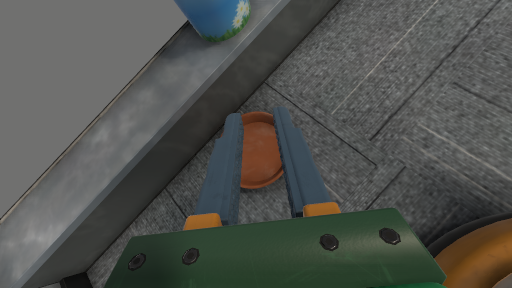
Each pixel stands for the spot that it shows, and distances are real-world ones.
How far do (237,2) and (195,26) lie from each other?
2.99 inches

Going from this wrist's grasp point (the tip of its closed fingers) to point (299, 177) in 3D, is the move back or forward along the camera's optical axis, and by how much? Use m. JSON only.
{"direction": "back", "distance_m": 0.077}

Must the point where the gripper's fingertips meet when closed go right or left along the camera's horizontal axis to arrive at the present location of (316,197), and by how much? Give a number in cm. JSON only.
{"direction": "right", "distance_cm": 2.1}

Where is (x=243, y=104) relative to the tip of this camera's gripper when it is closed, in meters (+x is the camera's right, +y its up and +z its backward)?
(-0.029, 0.067, -0.294)

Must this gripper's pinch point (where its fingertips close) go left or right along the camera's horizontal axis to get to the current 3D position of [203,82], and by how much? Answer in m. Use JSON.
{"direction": "left", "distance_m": 0.087}

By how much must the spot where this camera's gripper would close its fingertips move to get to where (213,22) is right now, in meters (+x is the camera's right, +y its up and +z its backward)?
(-0.065, 0.161, -0.146)

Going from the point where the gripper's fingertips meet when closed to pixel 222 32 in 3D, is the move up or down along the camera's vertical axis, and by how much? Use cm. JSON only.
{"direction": "up", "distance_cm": 15.7}

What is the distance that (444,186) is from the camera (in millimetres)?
323

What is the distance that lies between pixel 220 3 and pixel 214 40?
67 mm

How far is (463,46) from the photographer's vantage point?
37.0 centimetres

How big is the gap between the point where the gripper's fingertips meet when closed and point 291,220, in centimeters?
11.4

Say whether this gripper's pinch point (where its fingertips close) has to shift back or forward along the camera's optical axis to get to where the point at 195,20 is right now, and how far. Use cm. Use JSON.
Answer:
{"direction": "forward", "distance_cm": 14.7}

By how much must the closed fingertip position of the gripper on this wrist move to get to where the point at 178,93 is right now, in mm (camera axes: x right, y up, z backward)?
(-130, 64, -182)

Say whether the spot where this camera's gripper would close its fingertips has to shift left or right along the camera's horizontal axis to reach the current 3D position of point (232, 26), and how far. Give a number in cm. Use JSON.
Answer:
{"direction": "left", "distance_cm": 3.8}

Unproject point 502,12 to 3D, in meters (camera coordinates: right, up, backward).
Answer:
(0.430, 0.229, -0.367)

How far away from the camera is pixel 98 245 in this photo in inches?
16.93

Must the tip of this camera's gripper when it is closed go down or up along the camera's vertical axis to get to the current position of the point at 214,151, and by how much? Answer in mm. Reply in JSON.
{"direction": "down", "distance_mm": 24}

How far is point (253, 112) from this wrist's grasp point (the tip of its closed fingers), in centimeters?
25.3

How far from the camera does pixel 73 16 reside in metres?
0.280

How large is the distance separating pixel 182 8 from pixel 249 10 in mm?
106
